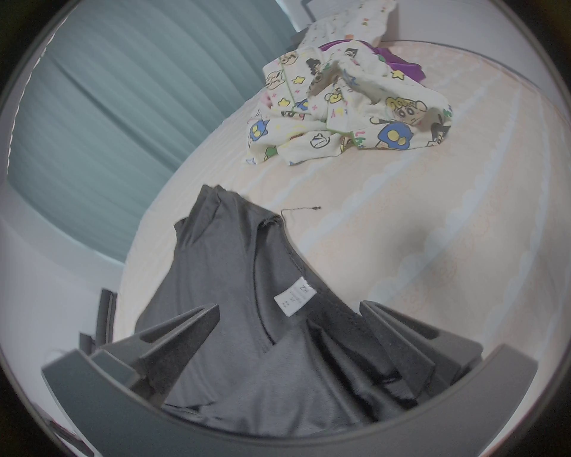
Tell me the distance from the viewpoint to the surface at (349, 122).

14.3cm

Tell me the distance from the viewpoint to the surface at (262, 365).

10.1cm

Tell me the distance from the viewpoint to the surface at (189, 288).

21.3cm

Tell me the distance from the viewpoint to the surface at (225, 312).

15.5cm

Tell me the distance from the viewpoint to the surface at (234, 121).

63.9cm

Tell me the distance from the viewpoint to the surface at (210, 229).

24.5cm

